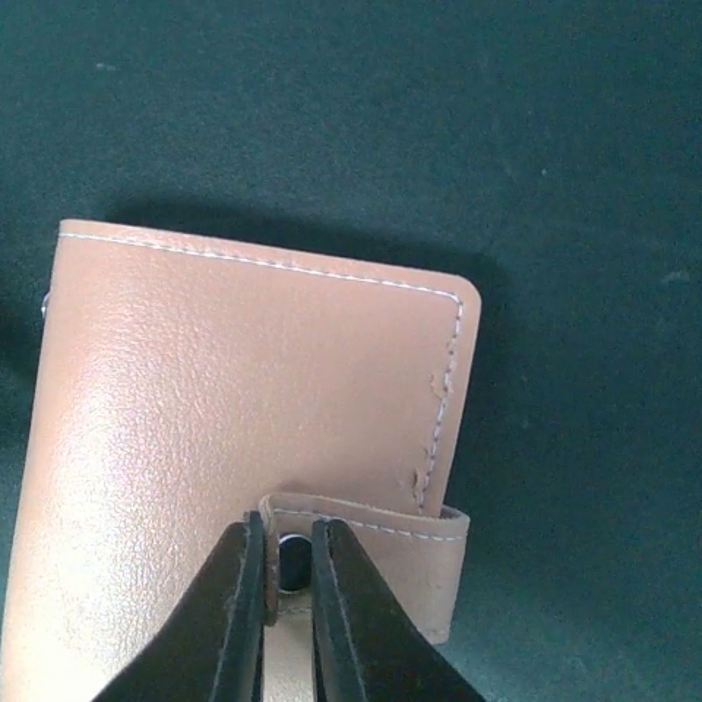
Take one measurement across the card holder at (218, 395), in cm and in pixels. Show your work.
True span ≈ 7.9 cm
Edges: (26, 458), (467, 518)
Span in pixels = √((467 − 26)² + (518 − 458)²) = 445 px
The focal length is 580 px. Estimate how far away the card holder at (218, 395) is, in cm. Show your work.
Depth = focal length × true span ÷ span in pixels = 580 × 7.9 ÷ 445 = 10.3 cm
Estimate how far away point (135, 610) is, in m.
0.099
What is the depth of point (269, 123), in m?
0.112
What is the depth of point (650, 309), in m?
0.103
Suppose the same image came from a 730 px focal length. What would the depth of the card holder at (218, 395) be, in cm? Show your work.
Depth = focal length × true span ÷ span in pixels = 730 × 7.9 ÷ 445 = 13.0 cm
